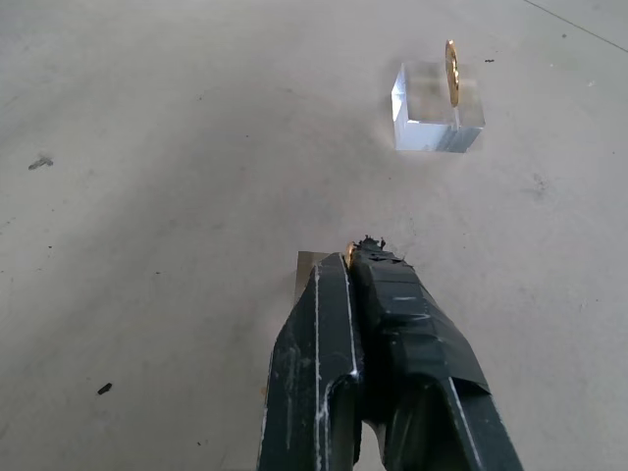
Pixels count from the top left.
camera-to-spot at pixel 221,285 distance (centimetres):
12.9
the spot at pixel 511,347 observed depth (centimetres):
12.8
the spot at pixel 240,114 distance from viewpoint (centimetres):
16.1
